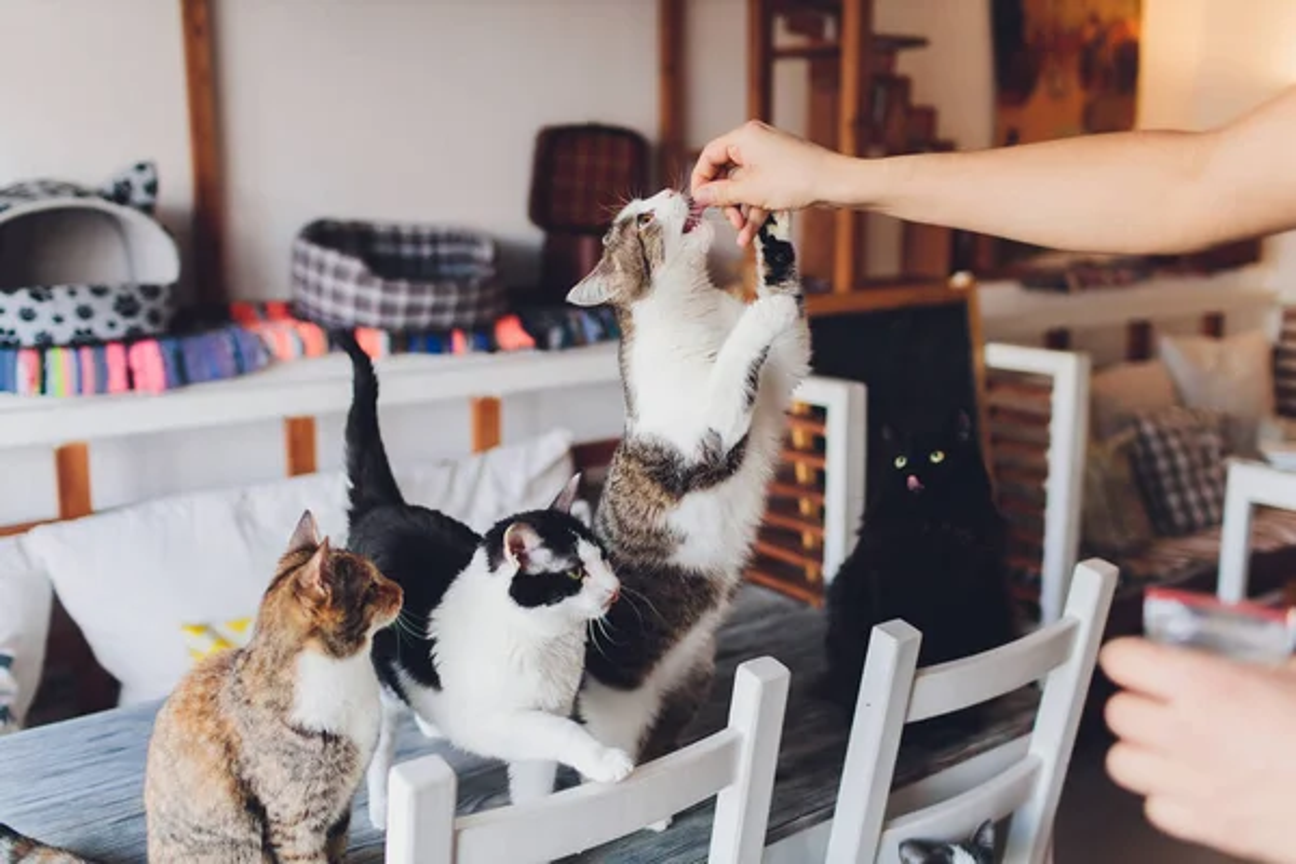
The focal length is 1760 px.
Input: how wide the cat standing on hind legs seen at (685,459) is?
A. 0.6 ft
B. 1.3 ft
Output: A.
Input: Determine the length of the basket seen at (396,277).
A. 0.3 ft
B. 1.3 ft
C. 2.8 ft
D. 0.6 ft
Output: B.
Input: How wide does the black cat seen at (923,558) measure?
A. 0.7 ft
B. 0.1 ft
C. 0.4 ft
D. 0.2 ft
Output: A.
Input: Ranking the basket seen at (396,277) and the black cat seen at (923,558) by distance from the camera, which comes out farther?
A. the basket
B. the black cat
Output: A.
Input: The basket seen at (396,277) from the cat standing on hind legs seen at (685,459), distance?
A. 4.7 ft
B. 2.9 ft
Output: A.
